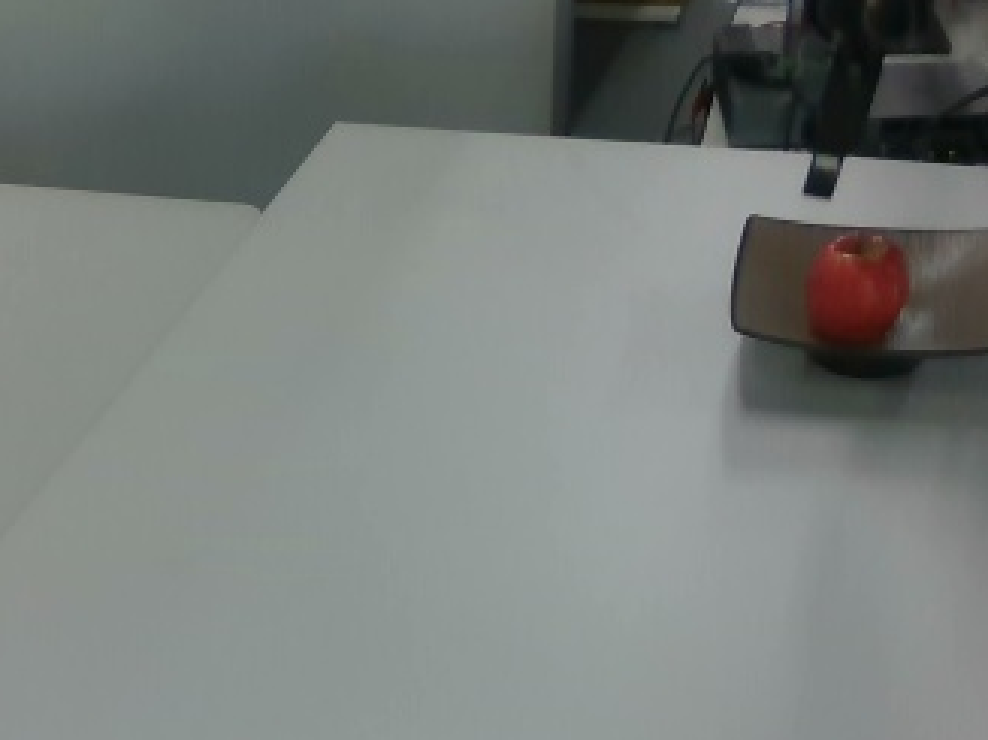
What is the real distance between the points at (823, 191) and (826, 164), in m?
0.020
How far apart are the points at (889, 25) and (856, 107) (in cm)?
5.9
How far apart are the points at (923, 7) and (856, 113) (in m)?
0.083
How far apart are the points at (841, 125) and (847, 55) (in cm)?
11.9
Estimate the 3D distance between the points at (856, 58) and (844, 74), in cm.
3.1
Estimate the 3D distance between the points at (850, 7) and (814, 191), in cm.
12.9
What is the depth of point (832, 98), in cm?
126.5
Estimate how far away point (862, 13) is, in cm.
125.6
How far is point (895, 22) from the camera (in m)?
1.256
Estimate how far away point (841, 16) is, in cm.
126.6
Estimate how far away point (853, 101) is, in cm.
126.1
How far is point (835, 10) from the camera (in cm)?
126.8
